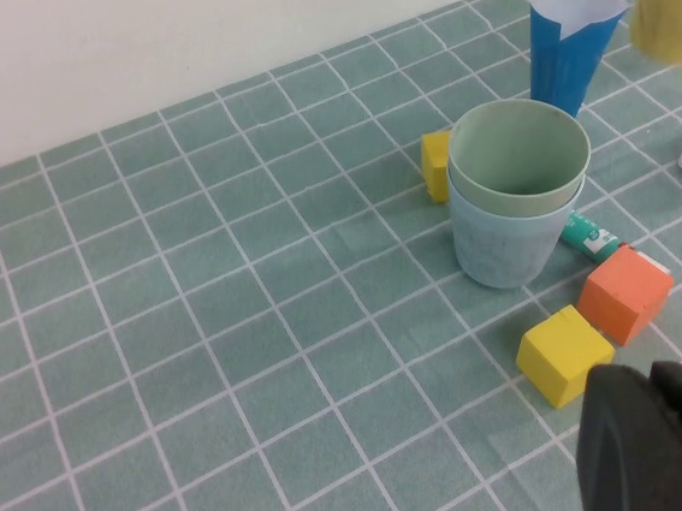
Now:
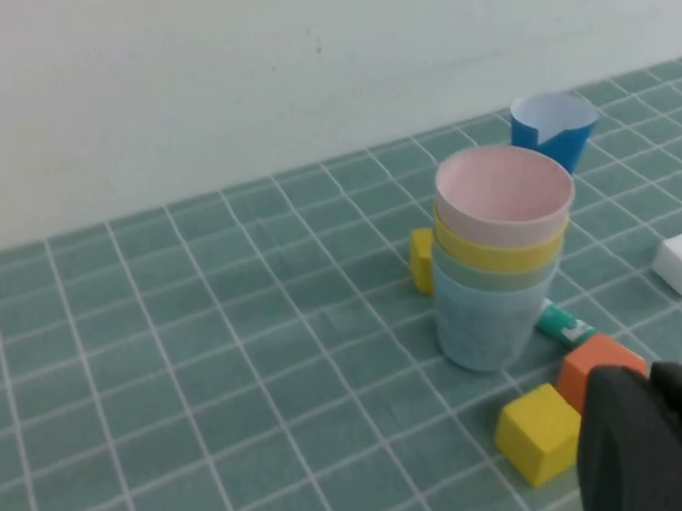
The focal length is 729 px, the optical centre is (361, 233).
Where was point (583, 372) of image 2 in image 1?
[607, 291]
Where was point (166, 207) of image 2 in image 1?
[160, 112]
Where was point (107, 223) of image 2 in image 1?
[100, 133]
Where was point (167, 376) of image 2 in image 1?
[180, 304]
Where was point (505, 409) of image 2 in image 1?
[527, 335]
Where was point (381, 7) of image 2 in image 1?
out of view
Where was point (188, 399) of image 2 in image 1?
[203, 328]
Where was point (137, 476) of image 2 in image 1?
[160, 411]
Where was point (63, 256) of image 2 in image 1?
[58, 174]
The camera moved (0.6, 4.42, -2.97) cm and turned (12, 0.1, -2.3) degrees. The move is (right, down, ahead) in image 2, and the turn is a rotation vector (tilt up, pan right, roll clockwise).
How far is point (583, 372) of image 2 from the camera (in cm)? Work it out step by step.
Match in image 1: (607, 291)
Lens distortion: small
Without the rotation = (607, 291) rotated by (-12, -0.1, 2.3) degrees = (610, 460)
Shift in y = 460 - 372 = 88 px
Pixels from centre = 460 - 233 = 227 px
Depth = (focal length · move down - pixels from centre · move ahead) / shift = (729 · 4.42 - 227 · (-2.97)) / 88 = (3222.18 - (-674.19)) / 88 = 3896.37 / 88 = 44.3 cm
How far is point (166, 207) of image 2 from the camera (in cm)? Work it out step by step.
Match in image 1: (160, 112)
Lens distortion: small
Without the rotation = (160, 112) rotated by (-12, -0.1, 2.3) degrees = (163, 258)
Shift in y = 258 - 207 = 51 px
Pixels from centre = 258 - 233 = 25 px
Depth = (focal length · move down - pixels from centre · move ahead) / shift = (729 · 4.42 - 25 · (-2.97)) / 51 = (3222.18 - (-74.25)) / 51 = 3296.43 / 51 = 64.6 cm
